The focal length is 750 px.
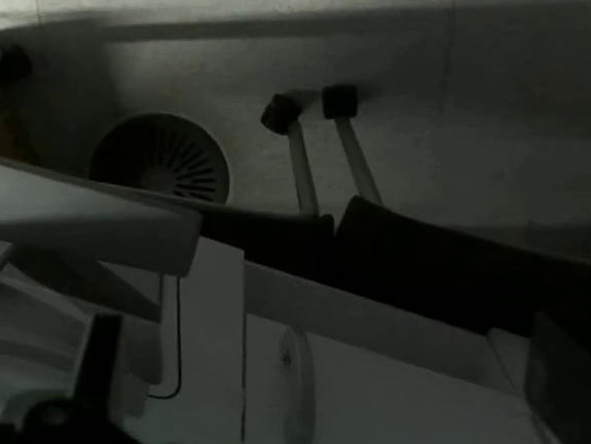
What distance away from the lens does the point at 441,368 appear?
2.163ft

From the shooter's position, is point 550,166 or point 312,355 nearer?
point 312,355

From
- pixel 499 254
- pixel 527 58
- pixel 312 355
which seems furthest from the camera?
pixel 527 58

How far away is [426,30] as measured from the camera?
1.144 metres

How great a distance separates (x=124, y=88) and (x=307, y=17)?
304 mm

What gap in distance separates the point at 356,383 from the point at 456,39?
718 mm

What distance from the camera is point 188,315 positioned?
1.865 ft

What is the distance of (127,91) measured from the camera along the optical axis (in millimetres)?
1180

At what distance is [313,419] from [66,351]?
0.586 feet

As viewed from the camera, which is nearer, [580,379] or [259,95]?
[580,379]

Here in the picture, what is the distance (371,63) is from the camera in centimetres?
116.2

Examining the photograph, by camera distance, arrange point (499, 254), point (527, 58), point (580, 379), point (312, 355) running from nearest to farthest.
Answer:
point (580, 379) → point (312, 355) → point (499, 254) → point (527, 58)

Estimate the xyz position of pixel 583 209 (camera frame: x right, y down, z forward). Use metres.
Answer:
(0.447, -0.018, 1.248)

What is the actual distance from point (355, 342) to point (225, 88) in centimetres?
63.4

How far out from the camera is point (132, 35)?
3.759 ft

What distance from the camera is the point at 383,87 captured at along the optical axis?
1.176 m

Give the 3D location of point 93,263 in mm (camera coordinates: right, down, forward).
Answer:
(-152, 31, 545)

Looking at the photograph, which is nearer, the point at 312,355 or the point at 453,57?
the point at 312,355

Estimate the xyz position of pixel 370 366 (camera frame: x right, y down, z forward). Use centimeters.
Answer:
(5.9, 11.6, 60.7)

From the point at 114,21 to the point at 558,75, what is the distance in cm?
66.7

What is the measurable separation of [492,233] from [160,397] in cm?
90.5

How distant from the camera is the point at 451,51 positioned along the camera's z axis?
3.791 ft

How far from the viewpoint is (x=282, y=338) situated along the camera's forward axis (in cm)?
59.3
